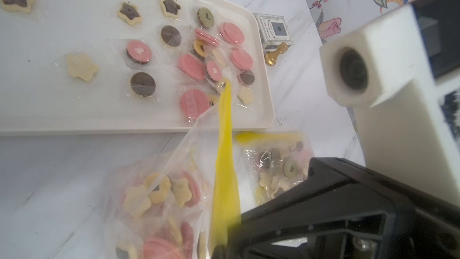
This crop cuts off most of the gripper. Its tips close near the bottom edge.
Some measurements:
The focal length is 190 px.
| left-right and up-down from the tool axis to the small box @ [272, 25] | 100 mm right / 126 mm up. |
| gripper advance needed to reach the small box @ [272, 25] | 413 mm. |
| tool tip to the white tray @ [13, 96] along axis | 130 mm. |
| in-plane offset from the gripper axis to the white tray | 212 mm left / 47 mm up. |
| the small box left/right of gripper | Right. |
